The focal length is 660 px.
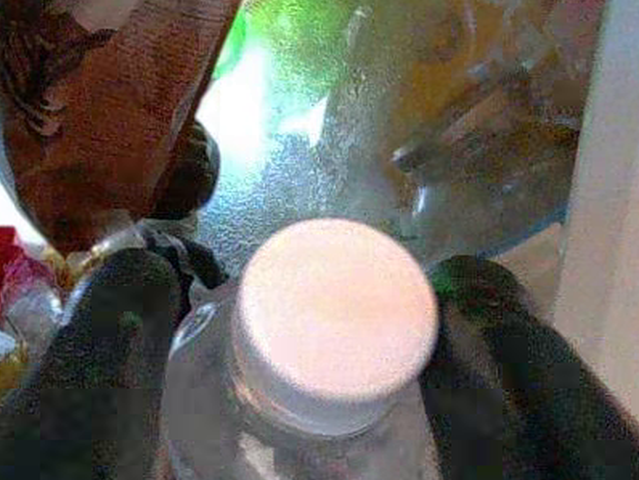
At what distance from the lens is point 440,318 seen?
9.6cm

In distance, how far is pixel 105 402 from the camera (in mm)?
64

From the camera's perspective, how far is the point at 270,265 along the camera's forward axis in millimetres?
91

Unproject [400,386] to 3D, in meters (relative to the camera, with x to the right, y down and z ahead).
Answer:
(0.010, 0.019, 0.086)

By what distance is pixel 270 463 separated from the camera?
109mm

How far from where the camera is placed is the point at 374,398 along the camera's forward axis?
8.5 cm

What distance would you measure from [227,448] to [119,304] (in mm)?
43

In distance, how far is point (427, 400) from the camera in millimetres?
97

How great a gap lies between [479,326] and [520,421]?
1.7cm

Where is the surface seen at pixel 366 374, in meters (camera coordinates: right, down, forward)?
(0.006, 0.018, 0.086)

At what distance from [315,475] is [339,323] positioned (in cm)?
3.7

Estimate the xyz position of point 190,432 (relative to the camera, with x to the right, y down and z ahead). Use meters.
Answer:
(-0.024, 0.036, 0.119)

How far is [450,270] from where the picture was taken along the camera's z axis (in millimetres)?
102

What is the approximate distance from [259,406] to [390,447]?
0.026 m

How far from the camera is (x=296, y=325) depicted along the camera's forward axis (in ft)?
0.285

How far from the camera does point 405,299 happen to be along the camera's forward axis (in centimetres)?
9.1
